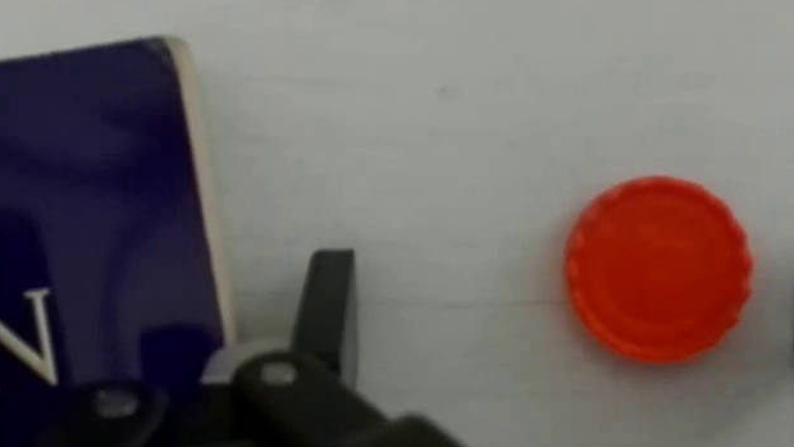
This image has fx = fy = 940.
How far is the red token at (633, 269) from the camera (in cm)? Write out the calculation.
Actual size ≈ 3.2 cm
Opposite edges: (566, 269), (751, 269)
Size in the image = 751 - 566 = 185 px
Distance = focal length × actual size / size in the image = 940 × 3.2 / 185 = 16.3 cm
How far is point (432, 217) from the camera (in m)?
0.164
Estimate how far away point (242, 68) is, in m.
0.164
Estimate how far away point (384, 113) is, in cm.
16.5
